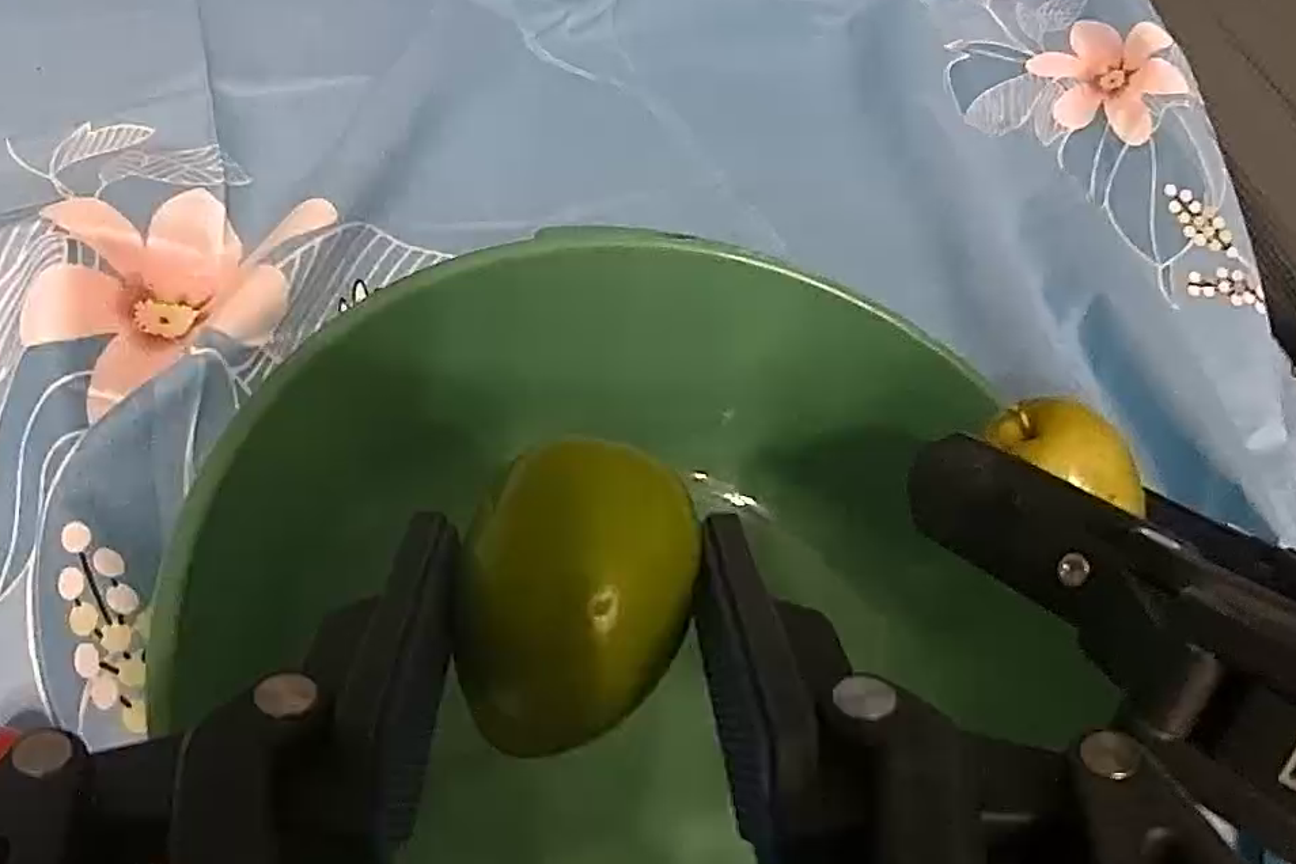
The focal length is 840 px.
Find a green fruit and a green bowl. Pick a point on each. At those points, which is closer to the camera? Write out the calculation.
Green fruit: pixel (579, 613), depth ≈ 9.5 cm
Green bowl: pixel (340, 447), depth ≈ 17.5 cm
Compare the depths: 9.5 < 17.5
Closer to the camera: green fruit
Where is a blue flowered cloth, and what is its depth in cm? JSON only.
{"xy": [583, 14], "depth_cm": 40.7}
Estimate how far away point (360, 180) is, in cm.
26.5
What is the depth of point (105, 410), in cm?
18.9
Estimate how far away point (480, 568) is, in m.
0.104
